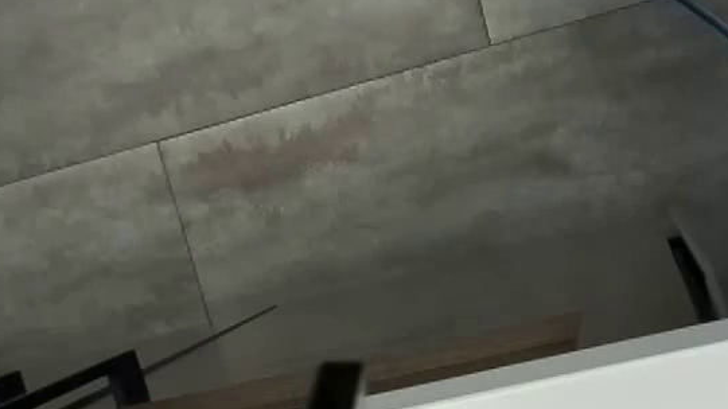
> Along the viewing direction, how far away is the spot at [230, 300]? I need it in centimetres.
134.0 cm or so.
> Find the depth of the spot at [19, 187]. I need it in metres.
Around 1.404 m.
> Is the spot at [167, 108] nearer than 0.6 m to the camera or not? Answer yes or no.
No.
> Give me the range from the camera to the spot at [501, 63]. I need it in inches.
Maybe 48.5 in.
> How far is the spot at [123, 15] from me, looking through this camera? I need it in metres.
Maybe 1.346 m.
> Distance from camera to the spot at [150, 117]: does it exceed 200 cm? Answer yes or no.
No.
